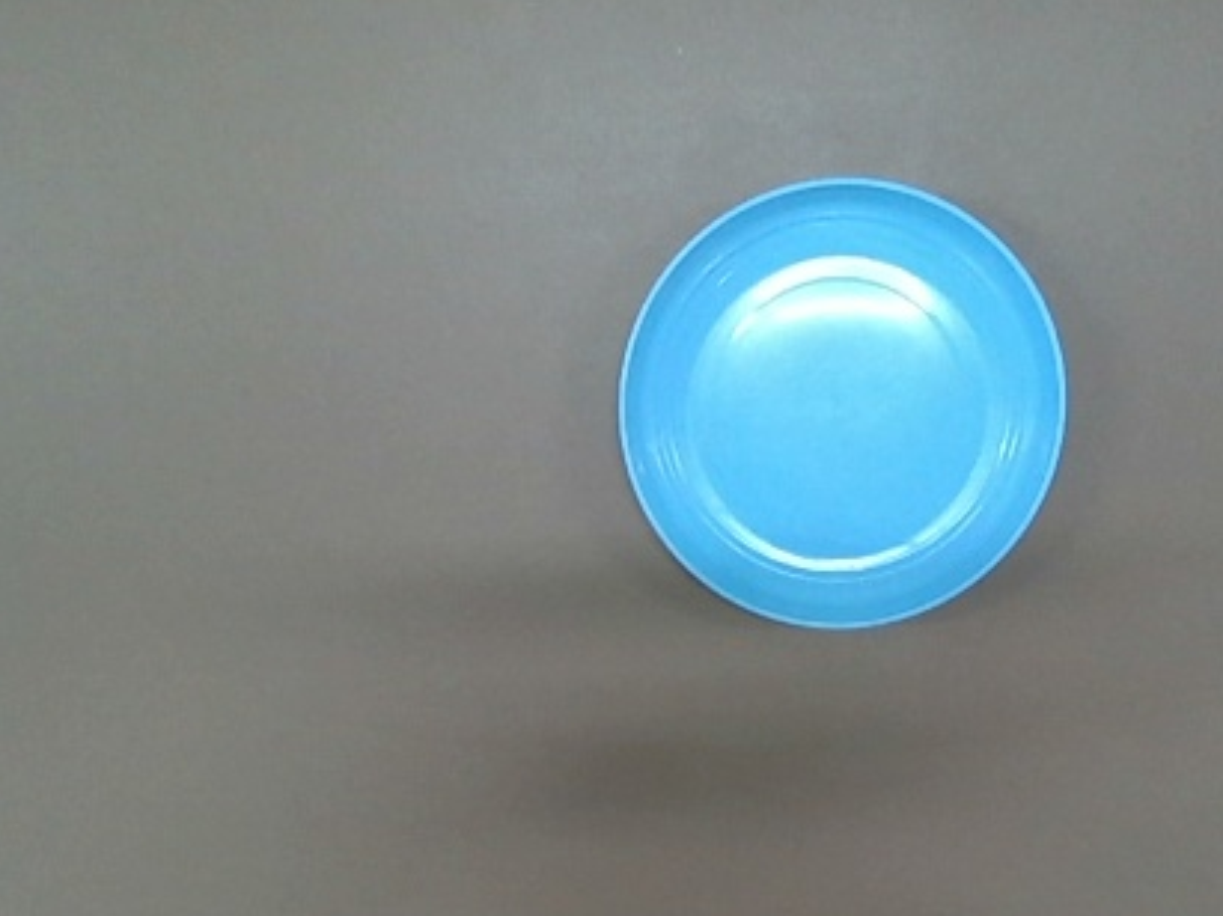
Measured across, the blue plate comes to 196 mm.
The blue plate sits 526 mm from the camera.
